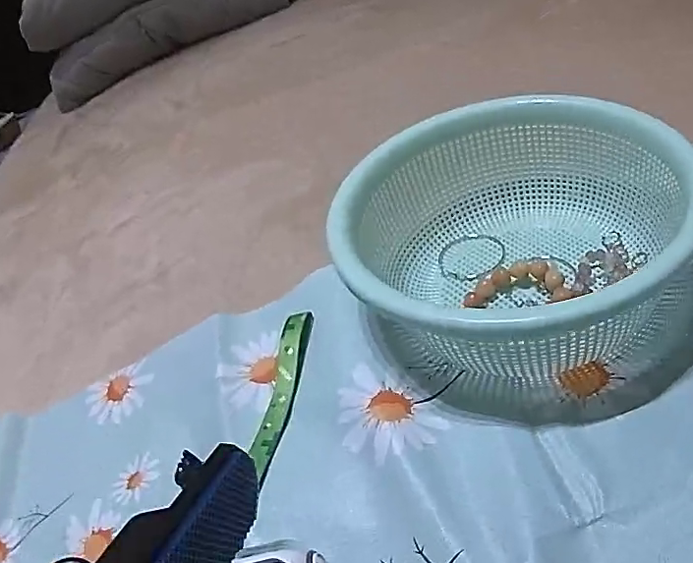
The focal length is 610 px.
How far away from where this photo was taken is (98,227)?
0.656m

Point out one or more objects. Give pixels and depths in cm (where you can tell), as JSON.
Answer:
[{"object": "pale pink bead strand", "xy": [603, 265]}, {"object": "mint-green mesh basket", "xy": [401, 167]}, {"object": "thin silver ring", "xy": [467, 257]}, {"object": "orange bead bracelet", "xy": [514, 280]}, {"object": "green strap", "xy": [280, 398], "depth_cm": 34.9}]

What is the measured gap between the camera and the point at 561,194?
1.294 feet

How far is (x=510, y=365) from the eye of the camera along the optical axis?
0.952 ft

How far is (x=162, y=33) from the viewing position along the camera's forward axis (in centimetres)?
123.2

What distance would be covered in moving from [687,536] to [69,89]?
1407 mm

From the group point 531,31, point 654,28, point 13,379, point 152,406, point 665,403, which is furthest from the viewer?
point 531,31

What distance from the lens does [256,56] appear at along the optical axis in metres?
0.970

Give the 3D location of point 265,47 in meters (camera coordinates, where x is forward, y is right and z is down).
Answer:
(1.002, -0.156, -0.402)

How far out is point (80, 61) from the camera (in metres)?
1.229

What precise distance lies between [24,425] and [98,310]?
126 millimetres

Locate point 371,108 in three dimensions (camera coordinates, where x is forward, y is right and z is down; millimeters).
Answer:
(627, 22, -183)

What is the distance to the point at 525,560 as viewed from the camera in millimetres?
232

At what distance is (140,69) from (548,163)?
1.159m

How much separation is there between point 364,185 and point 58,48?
126.9 centimetres

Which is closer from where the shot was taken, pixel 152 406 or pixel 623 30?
pixel 152 406

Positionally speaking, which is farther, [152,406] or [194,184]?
[194,184]

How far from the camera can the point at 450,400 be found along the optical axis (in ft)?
1.021
